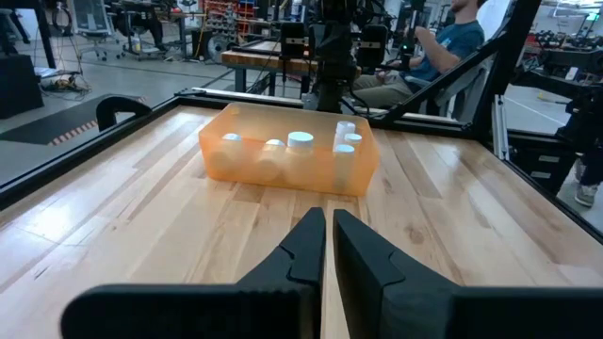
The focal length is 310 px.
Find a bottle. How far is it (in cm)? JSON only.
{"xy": [300, 140], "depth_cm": 41.9}
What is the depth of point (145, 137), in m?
0.549
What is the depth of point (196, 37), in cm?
456.8
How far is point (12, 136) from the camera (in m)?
2.365
